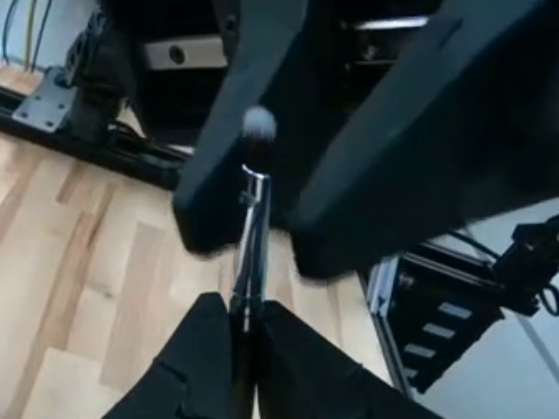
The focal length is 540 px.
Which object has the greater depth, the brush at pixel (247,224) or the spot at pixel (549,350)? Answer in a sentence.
Of the brush at pixel (247,224) and the spot at pixel (549,350), the one with the larger depth is the spot at pixel (549,350).
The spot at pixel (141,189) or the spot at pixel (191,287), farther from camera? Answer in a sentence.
Between the spot at pixel (141,189) and the spot at pixel (191,287), the object deeper in the scene is the spot at pixel (141,189).
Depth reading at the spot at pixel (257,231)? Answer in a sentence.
The spot at pixel (257,231) has a depth from the camera of 9.2 cm.
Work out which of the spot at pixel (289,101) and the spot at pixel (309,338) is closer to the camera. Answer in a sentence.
Weighing the spot at pixel (289,101) against the spot at pixel (309,338) for camera distance, the nearer is the spot at pixel (309,338).
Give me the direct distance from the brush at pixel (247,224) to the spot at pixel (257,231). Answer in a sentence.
The vector from the brush at pixel (247,224) to the spot at pixel (257,231) has a length of 0.2 cm.
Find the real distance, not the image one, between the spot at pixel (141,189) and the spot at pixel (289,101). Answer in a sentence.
The straight-line distance between the spot at pixel (141,189) and the spot at pixel (289,101) is 53.8 cm.
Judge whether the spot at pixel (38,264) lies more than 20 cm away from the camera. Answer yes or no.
yes
